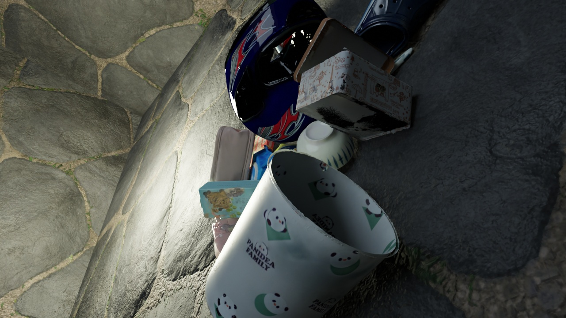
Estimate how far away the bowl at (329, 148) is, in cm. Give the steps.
Opposite edges: (301, 132), (352, 156)
Actual size ≈ 11.3 cm
Size in pixels = √((352 - 301)² + (156 - 132)²) = 56 px
Focal length ≈ 410 px
Depth = focal length · actual size / size in pixels = 410 · 11.3 / 56 = 82.7 cm
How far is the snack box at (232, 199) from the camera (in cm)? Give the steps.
Opposite edges: (198, 190), (255, 187)
Actual size ≈ 13.1 cm
Size in pixels = √((255 - 198)² + (190 - 187)²) = 57 px
Depth = focal length · actual size / size in pixels = 410 · 13.1 / 57 = 94.2 cm
